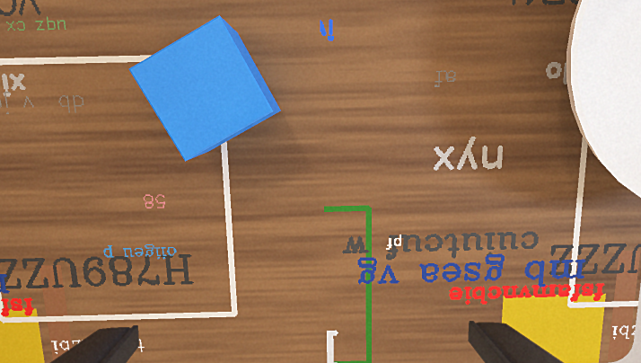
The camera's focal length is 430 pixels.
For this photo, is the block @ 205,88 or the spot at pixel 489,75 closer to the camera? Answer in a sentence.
Checking the block @ 205,88 against the spot at pixel 489,75, the one with less depth is the block @ 205,88.
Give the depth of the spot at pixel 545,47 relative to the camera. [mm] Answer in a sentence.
In camera coordinates, the spot at pixel 545,47 has a depth of 240 mm.
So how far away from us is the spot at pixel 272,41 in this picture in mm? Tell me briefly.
The spot at pixel 272,41 sits 238 mm from the camera.
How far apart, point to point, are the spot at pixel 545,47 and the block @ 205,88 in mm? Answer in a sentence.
The straight-line distance between the spot at pixel 545,47 and the block @ 205,88 is 184 mm.
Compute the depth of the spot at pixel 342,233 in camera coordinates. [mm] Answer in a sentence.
Relative to the camera, the spot at pixel 342,233 sits at a depth of 257 mm.
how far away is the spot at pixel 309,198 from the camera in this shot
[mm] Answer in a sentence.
Measured from the camera, the spot at pixel 309,198 is 253 mm away.
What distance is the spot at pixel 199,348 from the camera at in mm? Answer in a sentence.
The image puts the spot at pixel 199,348 at a depth of 268 mm.
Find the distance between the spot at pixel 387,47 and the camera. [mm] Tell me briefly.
The spot at pixel 387,47 sits 239 mm from the camera.
